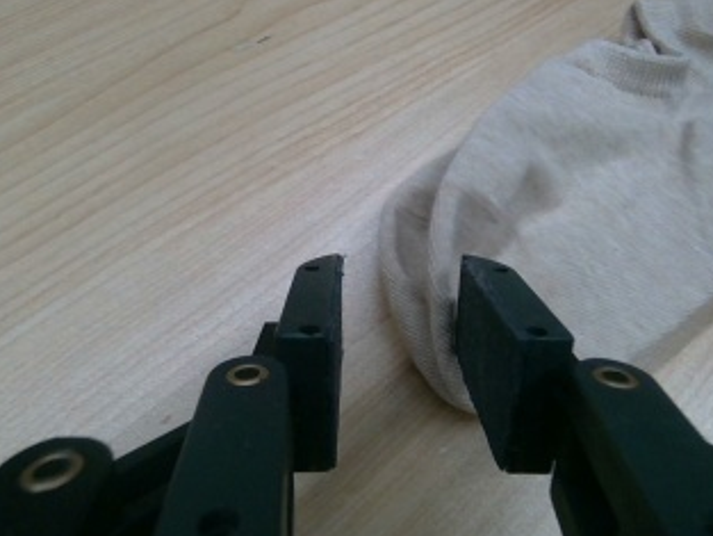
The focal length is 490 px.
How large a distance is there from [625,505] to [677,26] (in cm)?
20.1

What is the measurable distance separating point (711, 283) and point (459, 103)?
0.10 meters

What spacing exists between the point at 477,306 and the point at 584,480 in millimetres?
34

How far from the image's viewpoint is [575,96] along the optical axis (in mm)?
165

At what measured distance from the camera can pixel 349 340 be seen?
135mm

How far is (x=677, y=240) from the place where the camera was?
138 millimetres

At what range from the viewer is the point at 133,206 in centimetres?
15.3

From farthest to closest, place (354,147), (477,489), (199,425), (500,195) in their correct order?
1. (354,147)
2. (500,195)
3. (477,489)
4. (199,425)

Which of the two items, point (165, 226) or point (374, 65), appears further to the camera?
point (374, 65)

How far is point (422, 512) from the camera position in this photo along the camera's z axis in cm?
11.5

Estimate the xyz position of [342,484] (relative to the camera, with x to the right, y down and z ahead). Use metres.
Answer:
(-0.003, 0.052, 0.117)

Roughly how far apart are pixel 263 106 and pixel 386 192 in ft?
0.19

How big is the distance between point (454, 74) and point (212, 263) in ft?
0.37

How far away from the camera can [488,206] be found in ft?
0.44

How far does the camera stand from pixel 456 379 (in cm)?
11.4

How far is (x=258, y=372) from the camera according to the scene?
72 millimetres

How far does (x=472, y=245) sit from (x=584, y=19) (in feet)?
0.44

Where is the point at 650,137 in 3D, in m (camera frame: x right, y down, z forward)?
(0.098, -0.043, 0.164)

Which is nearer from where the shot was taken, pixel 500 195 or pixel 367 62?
pixel 500 195

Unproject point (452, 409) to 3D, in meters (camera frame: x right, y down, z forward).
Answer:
(0.024, 0.036, 0.126)

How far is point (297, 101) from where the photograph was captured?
17.6 centimetres

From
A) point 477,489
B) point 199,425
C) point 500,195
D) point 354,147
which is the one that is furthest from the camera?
point 354,147

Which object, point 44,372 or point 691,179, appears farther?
point 691,179
